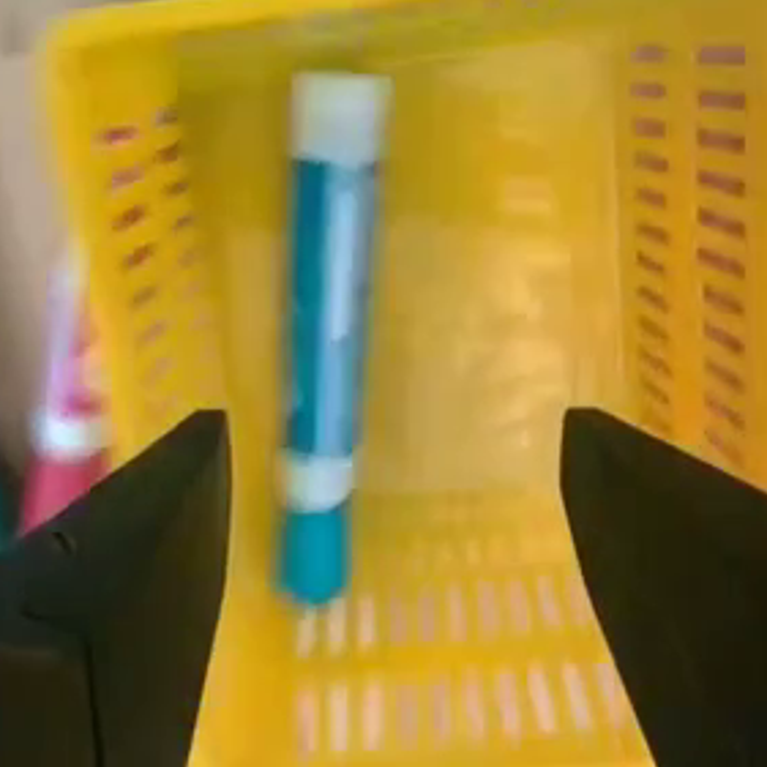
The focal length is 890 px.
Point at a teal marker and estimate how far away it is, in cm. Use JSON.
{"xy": [328, 323], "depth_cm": 18.3}
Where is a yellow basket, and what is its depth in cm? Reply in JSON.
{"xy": [719, 200], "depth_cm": 15.2}
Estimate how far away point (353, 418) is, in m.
0.191
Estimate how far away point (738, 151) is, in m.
0.143
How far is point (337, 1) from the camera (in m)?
0.124
